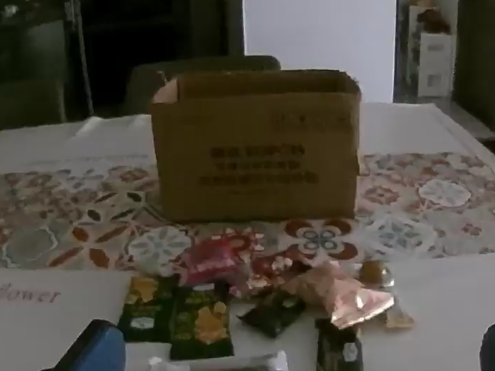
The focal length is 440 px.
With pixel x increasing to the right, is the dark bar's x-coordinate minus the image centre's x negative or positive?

positive

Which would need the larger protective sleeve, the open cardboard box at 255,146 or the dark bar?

the open cardboard box

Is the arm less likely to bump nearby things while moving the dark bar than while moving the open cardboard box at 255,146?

yes

